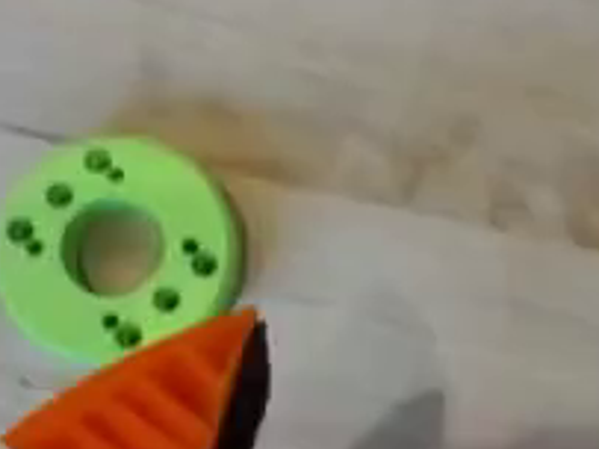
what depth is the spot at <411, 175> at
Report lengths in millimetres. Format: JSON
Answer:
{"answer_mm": 441}
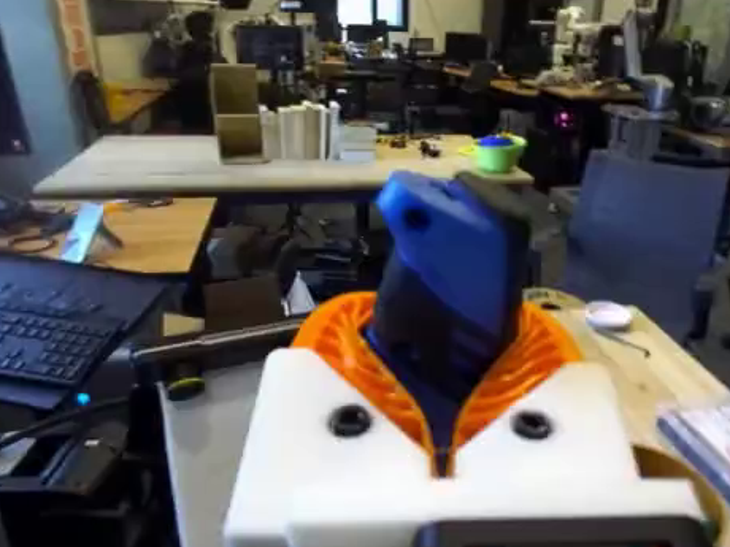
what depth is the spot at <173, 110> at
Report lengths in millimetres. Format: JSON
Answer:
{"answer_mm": 4378}
